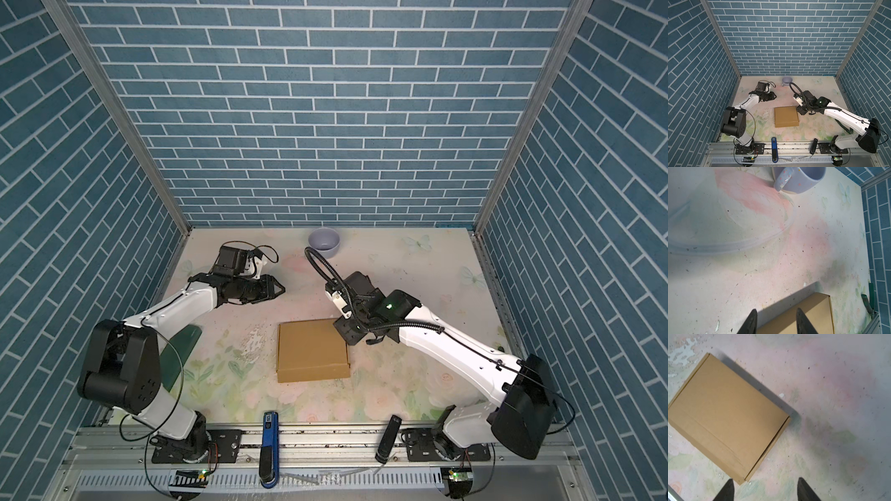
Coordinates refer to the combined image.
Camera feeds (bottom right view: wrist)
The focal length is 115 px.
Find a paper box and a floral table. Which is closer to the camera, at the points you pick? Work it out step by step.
Paper box: at (725, 416), depth ~ 21.7 cm
Floral table: at (845, 382), depth ~ 26.9 cm
Comparison: 21.7 < 26.9
Closer: paper box
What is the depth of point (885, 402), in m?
0.268
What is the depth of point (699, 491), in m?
0.250
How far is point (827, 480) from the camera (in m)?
0.254
